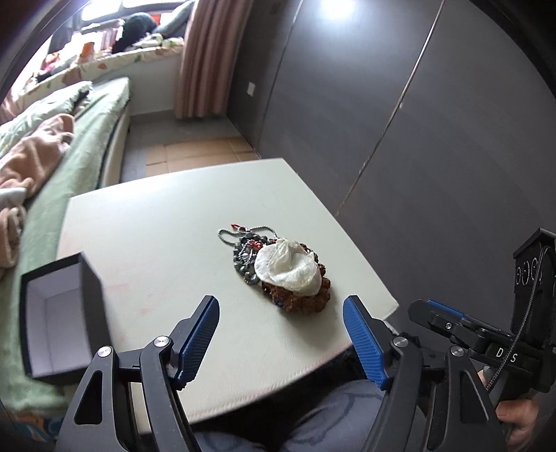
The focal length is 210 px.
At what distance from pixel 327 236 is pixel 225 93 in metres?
1.64

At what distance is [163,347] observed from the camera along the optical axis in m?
0.07

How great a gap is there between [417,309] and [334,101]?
781 millimetres

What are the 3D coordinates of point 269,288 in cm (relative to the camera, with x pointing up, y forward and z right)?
(-5.2, 23.6, -1.2)

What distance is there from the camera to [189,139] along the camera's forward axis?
4.059ft

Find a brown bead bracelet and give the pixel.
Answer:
(306,301)

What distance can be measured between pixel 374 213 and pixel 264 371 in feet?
2.03

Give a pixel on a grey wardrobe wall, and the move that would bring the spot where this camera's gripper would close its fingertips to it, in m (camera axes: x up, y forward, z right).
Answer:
[417,122], offset (0.364, 0.301, 0.381)

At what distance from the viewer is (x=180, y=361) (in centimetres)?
6.5

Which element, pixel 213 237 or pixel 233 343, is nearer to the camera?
pixel 233 343

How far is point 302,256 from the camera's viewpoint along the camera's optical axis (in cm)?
23.7

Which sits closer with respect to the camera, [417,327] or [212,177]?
[212,177]

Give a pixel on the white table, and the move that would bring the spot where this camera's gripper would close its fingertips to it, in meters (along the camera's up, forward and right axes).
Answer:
(167, 243), offset (0.032, 0.115, -0.142)

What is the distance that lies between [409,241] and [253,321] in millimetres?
553

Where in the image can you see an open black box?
[59,313]

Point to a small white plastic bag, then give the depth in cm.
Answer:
[287,268], 22.2 cm

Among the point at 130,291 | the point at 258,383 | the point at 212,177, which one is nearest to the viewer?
the point at 258,383

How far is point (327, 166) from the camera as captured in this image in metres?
0.79

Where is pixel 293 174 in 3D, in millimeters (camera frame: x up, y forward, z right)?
(131, 401, 26)

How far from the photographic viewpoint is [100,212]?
0.24 m

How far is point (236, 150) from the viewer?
125.3 cm

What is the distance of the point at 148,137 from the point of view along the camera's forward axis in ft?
3.79
